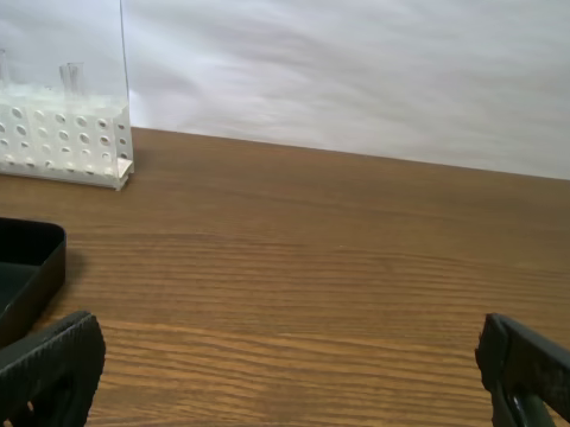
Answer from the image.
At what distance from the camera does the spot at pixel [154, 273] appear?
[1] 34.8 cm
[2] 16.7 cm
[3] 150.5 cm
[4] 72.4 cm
1

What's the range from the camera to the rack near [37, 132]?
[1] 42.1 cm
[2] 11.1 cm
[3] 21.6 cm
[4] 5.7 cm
1

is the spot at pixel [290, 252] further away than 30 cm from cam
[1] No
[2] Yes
2

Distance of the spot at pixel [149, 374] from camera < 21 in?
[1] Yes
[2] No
1

